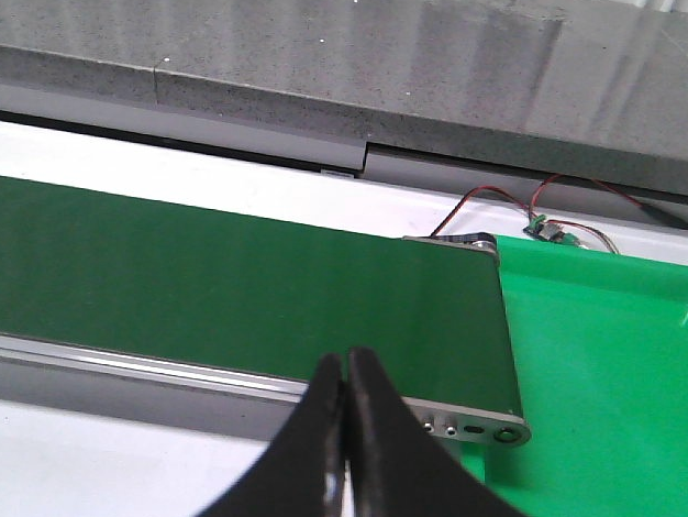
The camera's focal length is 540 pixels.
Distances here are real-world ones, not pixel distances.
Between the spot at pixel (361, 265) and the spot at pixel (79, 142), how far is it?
38.6 cm
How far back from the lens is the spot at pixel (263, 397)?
33.0 cm
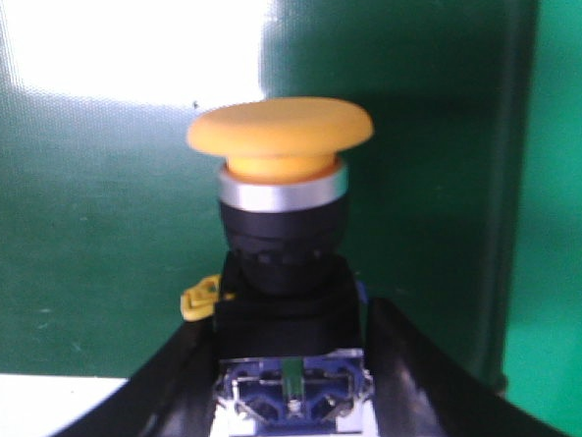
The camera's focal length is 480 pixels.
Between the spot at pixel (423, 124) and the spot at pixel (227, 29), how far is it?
7.1 cm
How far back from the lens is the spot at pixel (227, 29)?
15.5 cm
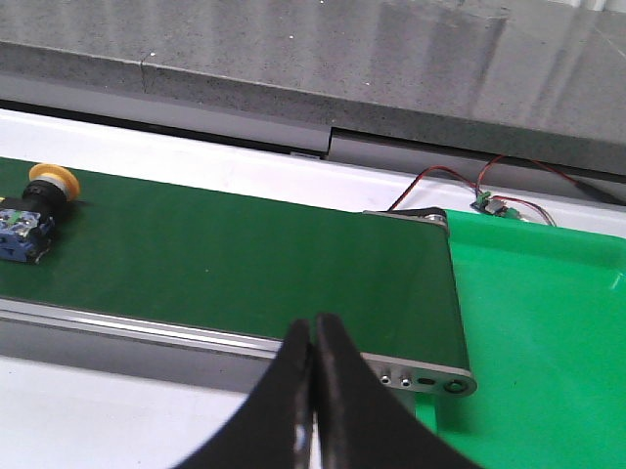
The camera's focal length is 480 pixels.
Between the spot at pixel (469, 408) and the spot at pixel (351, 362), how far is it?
32.6 cm
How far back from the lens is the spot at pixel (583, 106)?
61.0 cm
